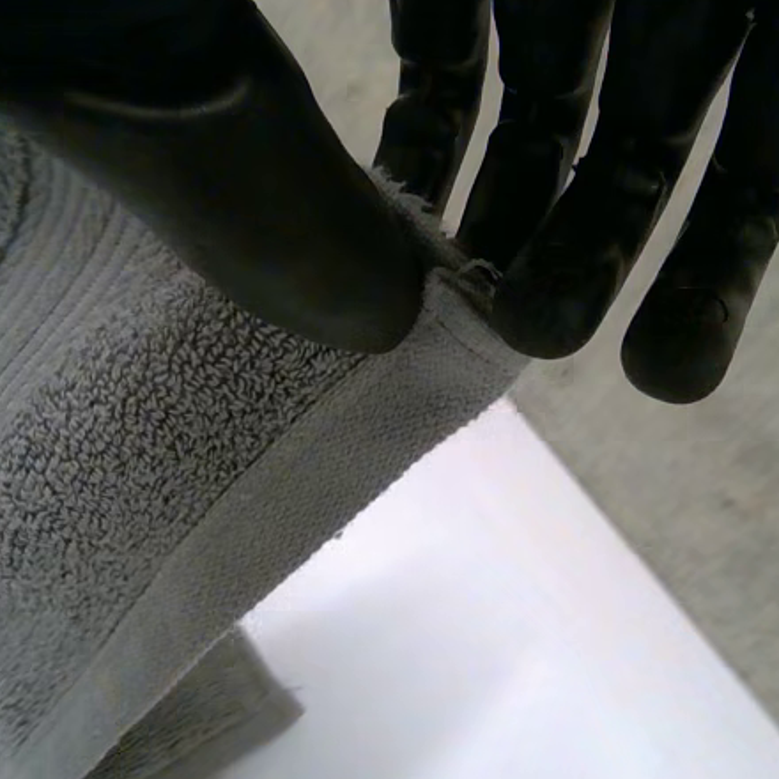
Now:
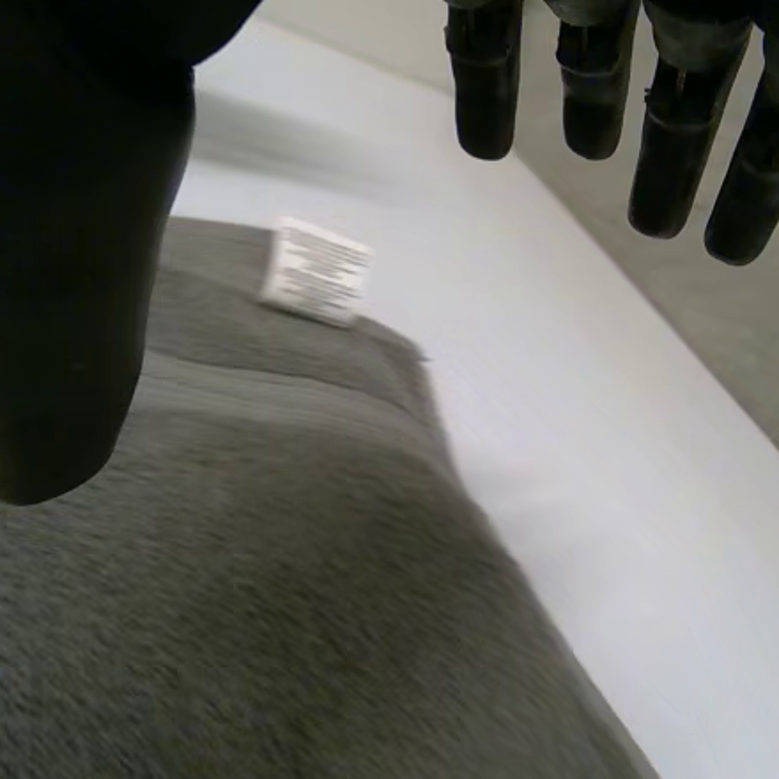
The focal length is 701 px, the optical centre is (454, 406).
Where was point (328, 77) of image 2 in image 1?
out of view
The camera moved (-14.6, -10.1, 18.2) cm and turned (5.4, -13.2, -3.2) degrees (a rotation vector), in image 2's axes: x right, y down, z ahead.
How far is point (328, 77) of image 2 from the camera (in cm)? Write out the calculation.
Match in image 1: out of view, so can't triangulate
Depth by eye ≈ 67.9 cm
